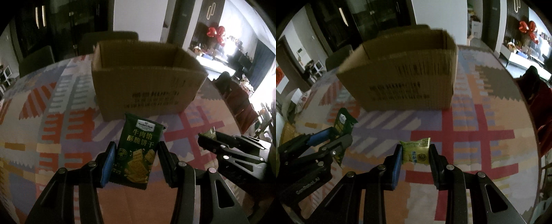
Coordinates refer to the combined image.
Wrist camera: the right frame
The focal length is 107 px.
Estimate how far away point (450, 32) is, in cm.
90.9
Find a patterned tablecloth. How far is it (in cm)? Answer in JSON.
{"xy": [474, 138], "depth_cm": 20.3}
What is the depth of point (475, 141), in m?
0.200
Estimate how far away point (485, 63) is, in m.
0.328
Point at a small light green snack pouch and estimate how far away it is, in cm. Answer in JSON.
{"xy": [416, 151], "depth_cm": 11.1}
